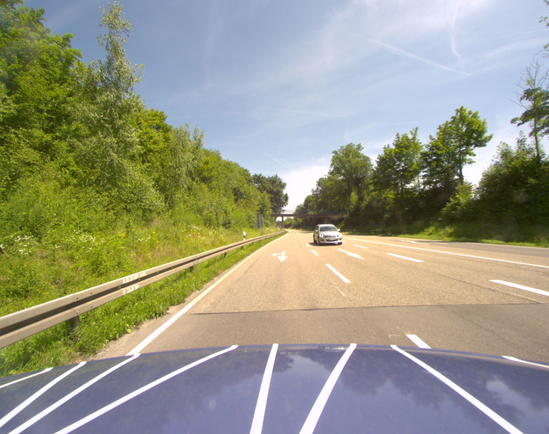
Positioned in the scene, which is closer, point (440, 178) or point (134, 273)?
point (134, 273)

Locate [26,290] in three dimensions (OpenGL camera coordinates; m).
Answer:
(-5.43, -1.61, -5.00)

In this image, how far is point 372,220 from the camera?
45.7 metres

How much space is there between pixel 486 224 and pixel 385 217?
59.7 feet

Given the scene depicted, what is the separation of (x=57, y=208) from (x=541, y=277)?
52.3ft

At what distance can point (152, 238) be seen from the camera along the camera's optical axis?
35.9 feet

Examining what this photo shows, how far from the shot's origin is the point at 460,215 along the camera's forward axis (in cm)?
2469

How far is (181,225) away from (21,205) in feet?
35.5

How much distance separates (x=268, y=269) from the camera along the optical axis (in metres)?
9.13

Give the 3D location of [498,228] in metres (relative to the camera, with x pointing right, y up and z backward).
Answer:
(18.99, -1.00, -19.41)

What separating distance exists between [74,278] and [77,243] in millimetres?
1677

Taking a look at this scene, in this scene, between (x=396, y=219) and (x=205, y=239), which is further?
(x=396, y=219)

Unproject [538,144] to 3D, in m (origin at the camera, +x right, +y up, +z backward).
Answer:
(22.55, 6.11, -19.90)

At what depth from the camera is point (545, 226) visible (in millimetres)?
16655

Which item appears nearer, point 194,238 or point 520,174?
point 194,238

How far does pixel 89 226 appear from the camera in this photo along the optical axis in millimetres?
10544

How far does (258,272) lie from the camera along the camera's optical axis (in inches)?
341

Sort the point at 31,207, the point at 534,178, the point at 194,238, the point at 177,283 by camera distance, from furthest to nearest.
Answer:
1. the point at 534,178
2. the point at 194,238
3. the point at 31,207
4. the point at 177,283

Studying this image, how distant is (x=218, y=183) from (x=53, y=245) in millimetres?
37905

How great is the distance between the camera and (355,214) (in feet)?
180

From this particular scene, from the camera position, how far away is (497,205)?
814 inches

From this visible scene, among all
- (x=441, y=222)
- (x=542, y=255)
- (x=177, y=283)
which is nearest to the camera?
(x=177, y=283)

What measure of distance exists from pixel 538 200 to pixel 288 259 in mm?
20005
